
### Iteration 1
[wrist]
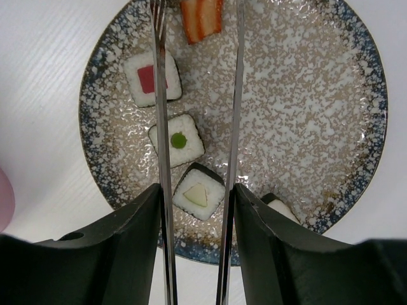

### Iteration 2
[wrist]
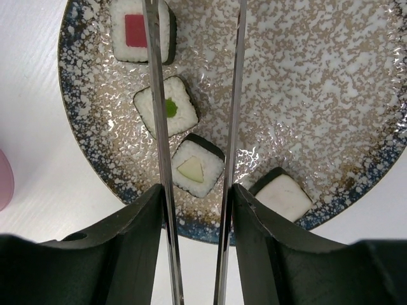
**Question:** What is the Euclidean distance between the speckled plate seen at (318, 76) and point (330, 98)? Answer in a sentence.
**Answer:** As the crow flies, the speckled plate seen at (318, 76) to point (330, 98) is 0.8 in.

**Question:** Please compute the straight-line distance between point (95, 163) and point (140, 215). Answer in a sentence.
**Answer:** Measured point to point, point (95, 163) and point (140, 215) are 5.7 in apart.

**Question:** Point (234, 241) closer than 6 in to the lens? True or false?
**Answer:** False.

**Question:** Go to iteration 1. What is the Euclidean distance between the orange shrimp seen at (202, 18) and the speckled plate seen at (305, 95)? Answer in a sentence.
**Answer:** The straight-line distance between the orange shrimp seen at (202, 18) and the speckled plate seen at (305, 95) is 4.5 in.

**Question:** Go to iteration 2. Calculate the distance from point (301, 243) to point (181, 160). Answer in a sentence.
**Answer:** distance from point (301, 243) to point (181, 160) is roughly 5.6 in

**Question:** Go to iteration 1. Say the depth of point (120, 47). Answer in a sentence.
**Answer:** Along the camera's viewing axis, point (120, 47) is 8.4 in out.

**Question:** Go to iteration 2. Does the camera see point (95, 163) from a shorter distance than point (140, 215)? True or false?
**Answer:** False.

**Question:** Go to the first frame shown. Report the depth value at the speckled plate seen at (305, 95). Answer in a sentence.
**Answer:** Measured from the camera, the speckled plate seen at (305, 95) is 9.0 in away.

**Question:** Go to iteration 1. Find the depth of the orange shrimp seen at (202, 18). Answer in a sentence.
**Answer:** The distance from the camera to the orange shrimp seen at (202, 18) is 8.1 in.

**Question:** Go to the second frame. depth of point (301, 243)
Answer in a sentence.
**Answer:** Point (301, 243) appears at a camera distance of 2.6 in.

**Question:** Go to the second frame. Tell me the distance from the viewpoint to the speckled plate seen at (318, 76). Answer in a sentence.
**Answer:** The camera is separated from the speckled plate seen at (318, 76) by 7.6 in.

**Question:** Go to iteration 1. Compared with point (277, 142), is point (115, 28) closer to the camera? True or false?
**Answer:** True.

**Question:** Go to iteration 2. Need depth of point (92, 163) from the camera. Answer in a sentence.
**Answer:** Point (92, 163) lies at roughly 8.6 in from the camera.

